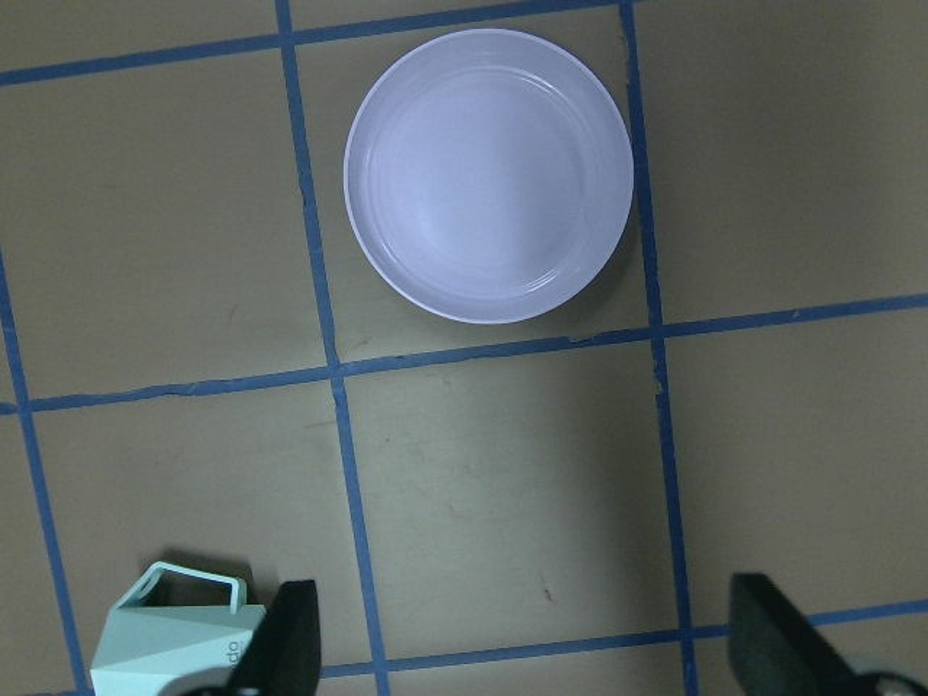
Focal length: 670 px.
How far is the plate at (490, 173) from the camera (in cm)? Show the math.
Actual size ≈ 20.0 cm
Edge pixels: (488, 29), (488, 322)
Apparent size = 322 - 29 = 293 px
Depth = focal length · actual size / apparent size = 670 · 20.0 / 293 = 45.7 cm
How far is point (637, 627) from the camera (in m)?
0.527
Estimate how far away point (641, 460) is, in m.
0.512
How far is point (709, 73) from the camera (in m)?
0.479
